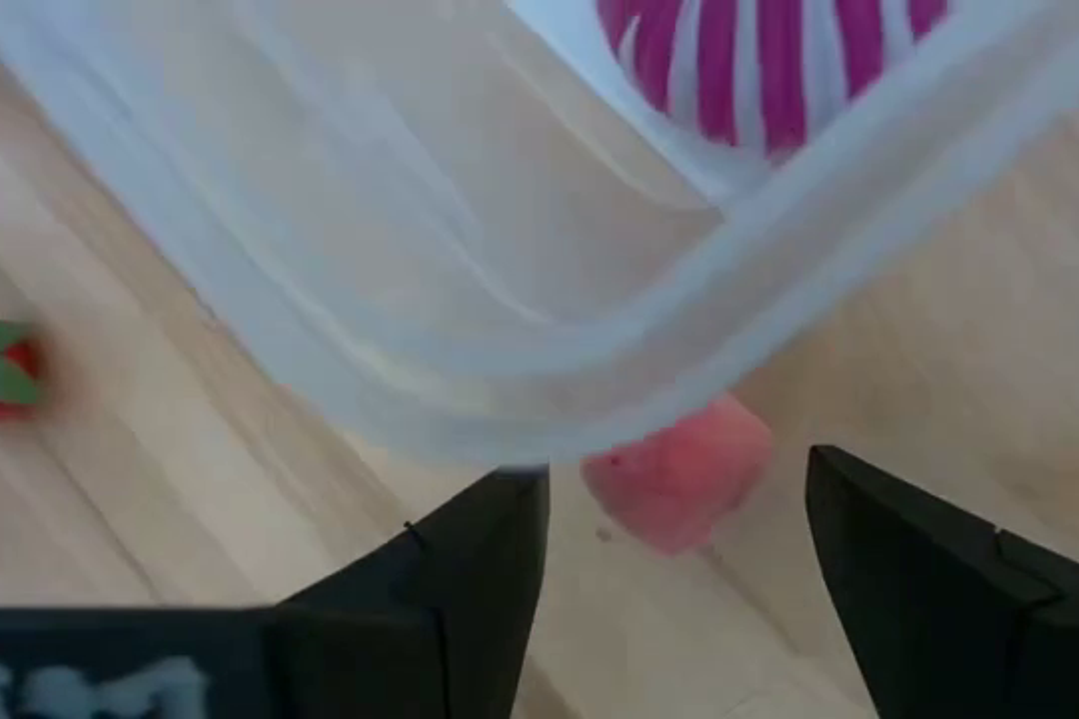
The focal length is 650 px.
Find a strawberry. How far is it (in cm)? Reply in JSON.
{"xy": [4, 356], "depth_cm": 15.9}
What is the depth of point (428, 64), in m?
0.133
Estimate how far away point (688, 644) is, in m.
0.129
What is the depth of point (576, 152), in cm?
12.6
